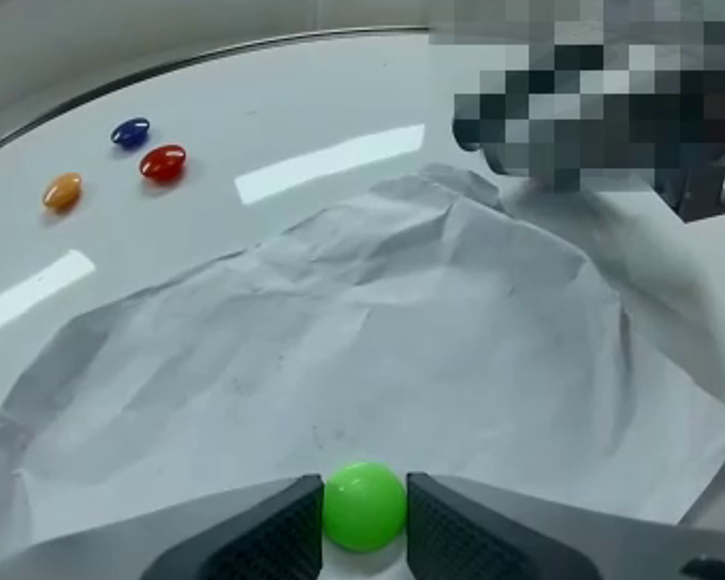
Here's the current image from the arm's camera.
> The small green ball magnet at (363, 504) closer than 19 cm to the lens?
Yep.
> what is distance of the spot at (180, 282) to the camera
13.7 cm.
> Is it the case that the spot at (416, 455) is closer to the camera than the spot at (333, 52)?
Yep.
